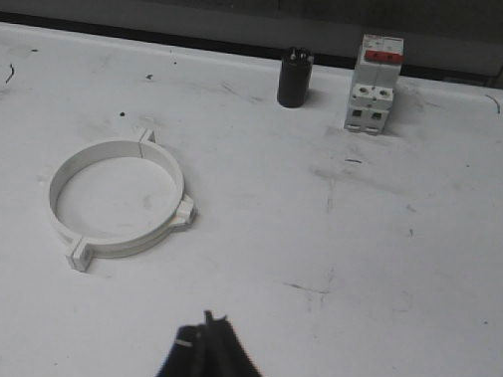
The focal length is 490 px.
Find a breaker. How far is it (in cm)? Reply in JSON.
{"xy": [378, 62], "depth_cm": 43.1}
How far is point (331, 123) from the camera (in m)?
0.48
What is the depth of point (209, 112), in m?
0.50
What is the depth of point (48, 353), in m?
0.36
